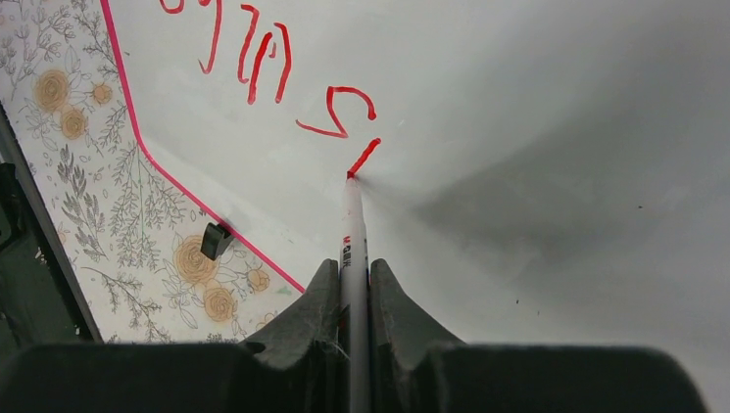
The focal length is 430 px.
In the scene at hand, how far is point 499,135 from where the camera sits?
137 millimetres

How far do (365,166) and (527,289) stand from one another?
0.269 feet

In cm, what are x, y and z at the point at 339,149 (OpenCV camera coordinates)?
(-1.1, -2.5, 18.5)

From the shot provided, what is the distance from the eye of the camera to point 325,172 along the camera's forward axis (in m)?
0.201

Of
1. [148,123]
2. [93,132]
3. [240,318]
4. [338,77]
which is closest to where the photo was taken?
[338,77]

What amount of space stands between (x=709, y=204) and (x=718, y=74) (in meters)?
0.034

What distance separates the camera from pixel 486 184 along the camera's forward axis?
0.150 metres

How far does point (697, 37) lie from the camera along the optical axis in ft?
0.310

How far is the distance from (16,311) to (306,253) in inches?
12.31

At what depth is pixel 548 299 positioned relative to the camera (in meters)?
0.163

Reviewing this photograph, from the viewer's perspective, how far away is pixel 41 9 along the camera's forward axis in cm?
39.0

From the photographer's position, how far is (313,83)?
0.567 feet

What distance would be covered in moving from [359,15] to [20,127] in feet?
1.327

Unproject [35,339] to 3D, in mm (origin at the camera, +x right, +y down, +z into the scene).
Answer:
(-296, 119, 369)

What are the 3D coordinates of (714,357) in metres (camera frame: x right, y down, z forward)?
(0.112, 0.048, 0.135)

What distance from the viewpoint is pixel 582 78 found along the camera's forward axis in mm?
113

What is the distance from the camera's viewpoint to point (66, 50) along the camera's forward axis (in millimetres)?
382

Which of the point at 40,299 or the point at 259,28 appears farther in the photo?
the point at 40,299

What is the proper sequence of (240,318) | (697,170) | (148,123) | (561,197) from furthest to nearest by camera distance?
(240,318), (148,123), (561,197), (697,170)

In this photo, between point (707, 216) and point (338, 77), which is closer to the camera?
point (707, 216)

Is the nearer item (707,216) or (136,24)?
(707,216)

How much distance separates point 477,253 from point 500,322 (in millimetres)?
38

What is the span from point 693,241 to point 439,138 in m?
0.081
